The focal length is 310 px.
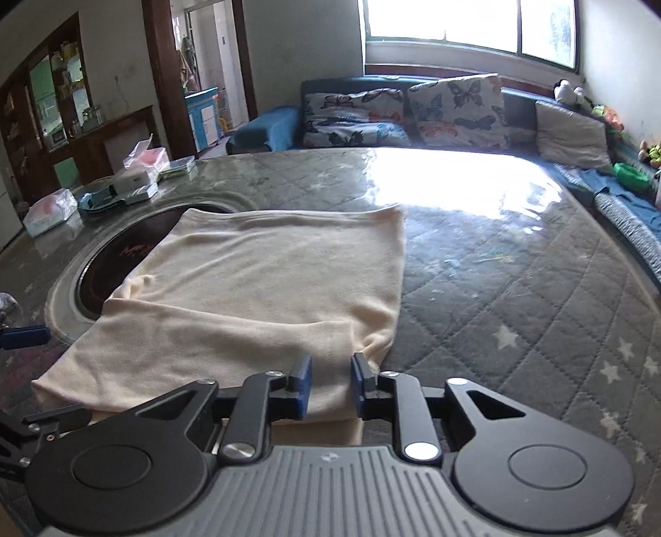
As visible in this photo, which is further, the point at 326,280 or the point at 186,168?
the point at 186,168

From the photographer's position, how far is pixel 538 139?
5.074 ft

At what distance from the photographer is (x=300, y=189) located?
42.3cm

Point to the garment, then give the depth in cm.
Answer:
[267, 280], 26.1 cm

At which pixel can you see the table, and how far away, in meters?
(519, 309), 0.218 meters

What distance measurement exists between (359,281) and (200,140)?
3346mm

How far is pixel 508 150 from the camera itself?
153.9cm

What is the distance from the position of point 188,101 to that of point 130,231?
2.81m

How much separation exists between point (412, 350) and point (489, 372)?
5.6cm

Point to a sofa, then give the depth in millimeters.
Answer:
(275, 128), 1398 millimeters

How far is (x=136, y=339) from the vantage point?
8.00 inches

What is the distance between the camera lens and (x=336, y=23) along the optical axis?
155.2cm

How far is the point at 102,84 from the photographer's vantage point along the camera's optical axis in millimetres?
1885

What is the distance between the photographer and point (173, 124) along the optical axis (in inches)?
84.68

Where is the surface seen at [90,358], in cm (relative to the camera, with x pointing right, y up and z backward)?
(-19.0, -6.8, -18.5)

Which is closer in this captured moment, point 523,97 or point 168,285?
point 168,285

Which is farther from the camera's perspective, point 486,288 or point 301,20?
point 301,20

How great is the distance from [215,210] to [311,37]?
1.89 m

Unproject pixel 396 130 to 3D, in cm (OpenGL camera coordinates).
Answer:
(36.6, 77.2, -159.6)

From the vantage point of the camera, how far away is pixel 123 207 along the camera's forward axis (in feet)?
1.53
